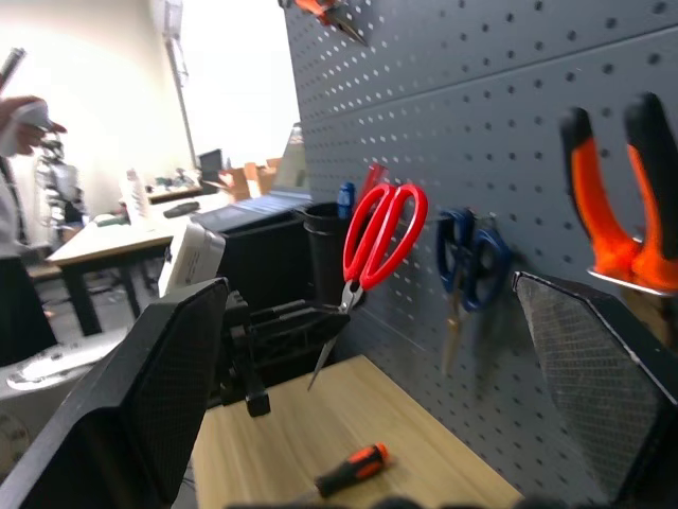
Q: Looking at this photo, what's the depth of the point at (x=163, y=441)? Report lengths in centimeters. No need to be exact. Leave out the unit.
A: 7
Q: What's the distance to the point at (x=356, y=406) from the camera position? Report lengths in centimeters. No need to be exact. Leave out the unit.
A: 56
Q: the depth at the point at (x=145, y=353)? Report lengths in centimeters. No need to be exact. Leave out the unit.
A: 7
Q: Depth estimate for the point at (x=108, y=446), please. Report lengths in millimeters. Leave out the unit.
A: 61
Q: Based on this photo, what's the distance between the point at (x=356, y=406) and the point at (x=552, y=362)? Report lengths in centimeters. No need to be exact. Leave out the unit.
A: 51
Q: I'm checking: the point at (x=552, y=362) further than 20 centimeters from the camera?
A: nope
